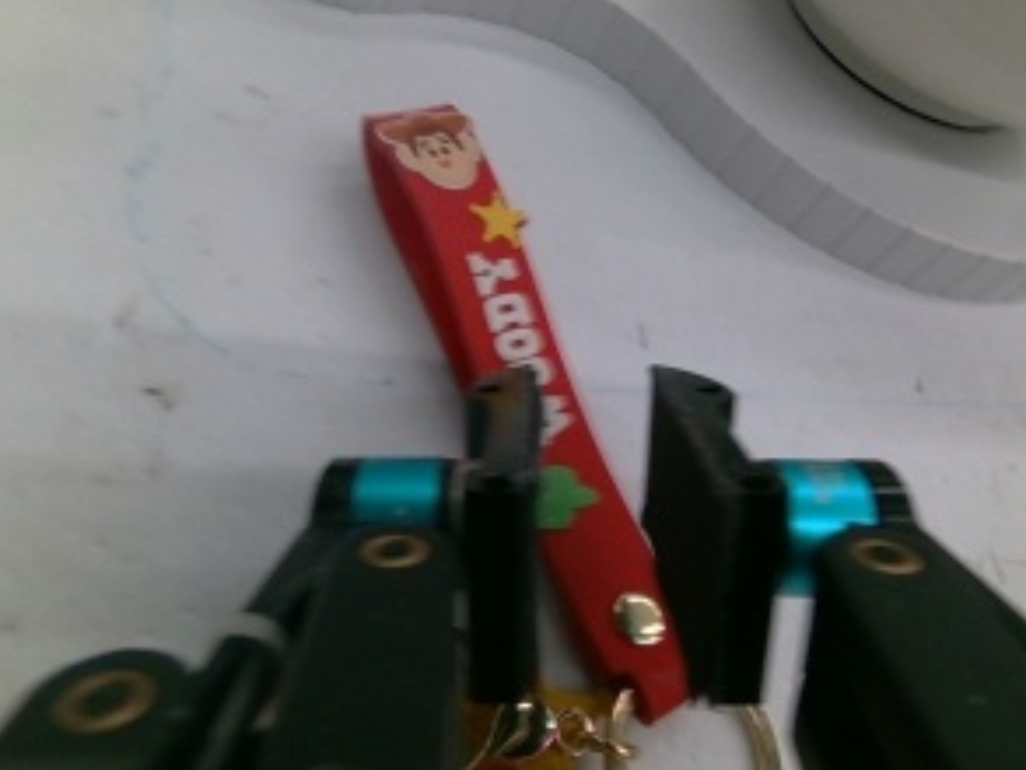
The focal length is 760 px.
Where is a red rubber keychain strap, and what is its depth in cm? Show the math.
Location: (453, 218)
Edge pixels: (409, 112), (670, 709)
Apparent span = sqrt((670 - 409)^2 + (709 - 112)^2) = 652 px
True span: about 9.1 cm
Depth = focal length * true span / apparent span = 760 * 9.1 / 652 = 10.6 cm
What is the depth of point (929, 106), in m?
0.18
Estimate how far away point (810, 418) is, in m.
0.15
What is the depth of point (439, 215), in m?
0.11
